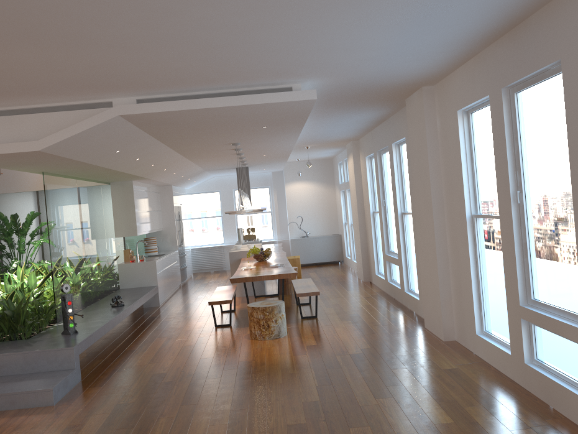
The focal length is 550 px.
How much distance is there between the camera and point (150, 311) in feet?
30.7

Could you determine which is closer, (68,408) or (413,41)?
(413,41)

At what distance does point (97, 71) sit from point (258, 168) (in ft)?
29.8

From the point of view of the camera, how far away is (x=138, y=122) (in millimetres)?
5422

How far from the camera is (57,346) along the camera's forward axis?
5.57 metres

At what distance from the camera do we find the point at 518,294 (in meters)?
4.29

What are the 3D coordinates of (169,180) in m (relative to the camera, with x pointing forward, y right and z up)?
(11.21, -2.43, 0.74)

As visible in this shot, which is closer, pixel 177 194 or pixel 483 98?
pixel 483 98

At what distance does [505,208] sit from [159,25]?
9.60ft

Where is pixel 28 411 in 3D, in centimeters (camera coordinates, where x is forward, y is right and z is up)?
(476, -225, -168)

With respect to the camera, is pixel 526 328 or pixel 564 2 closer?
pixel 564 2

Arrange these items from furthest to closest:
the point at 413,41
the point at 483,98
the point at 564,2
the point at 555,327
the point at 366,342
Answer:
the point at 366,342
the point at 483,98
the point at 413,41
the point at 555,327
the point at 564,2

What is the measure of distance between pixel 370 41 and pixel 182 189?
406 inches

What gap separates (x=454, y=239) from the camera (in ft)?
18.5

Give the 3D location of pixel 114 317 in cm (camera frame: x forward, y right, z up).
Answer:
(695, -220, -127)

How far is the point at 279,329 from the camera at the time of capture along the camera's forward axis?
262 inches

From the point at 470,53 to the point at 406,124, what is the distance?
2.46m

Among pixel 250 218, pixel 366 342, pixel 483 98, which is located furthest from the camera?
pixel 250 218

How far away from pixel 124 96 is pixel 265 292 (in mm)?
5980

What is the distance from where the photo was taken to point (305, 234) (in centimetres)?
1446

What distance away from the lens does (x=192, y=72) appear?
4388mm

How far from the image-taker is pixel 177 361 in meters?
5.99

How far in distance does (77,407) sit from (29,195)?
6.65 metres
